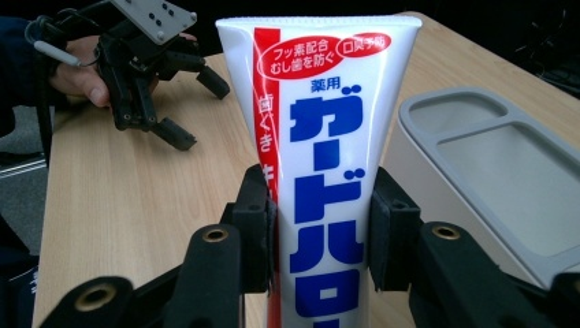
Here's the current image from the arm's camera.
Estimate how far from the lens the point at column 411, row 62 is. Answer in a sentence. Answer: The point at column 411, row 62 lies at roughly 43.4 centimetres from the camera.
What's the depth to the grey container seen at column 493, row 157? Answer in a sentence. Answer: In camera coordinates, the grey container seen at column 493, row 157 has a depth of 19.0 centimetres.
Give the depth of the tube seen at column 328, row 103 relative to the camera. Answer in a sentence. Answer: The image puts the tube seen at column 328, row 103 at a depth of 7.5 centimetres.
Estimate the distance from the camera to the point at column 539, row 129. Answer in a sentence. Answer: Along the camera's viewing axis, the point at column 539, row 129 is 17.2 centimetres out.
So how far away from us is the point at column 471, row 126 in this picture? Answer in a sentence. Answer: Relative to the camera, the point at column 471, row 126 sits at a depth of 17.5 centimetres.
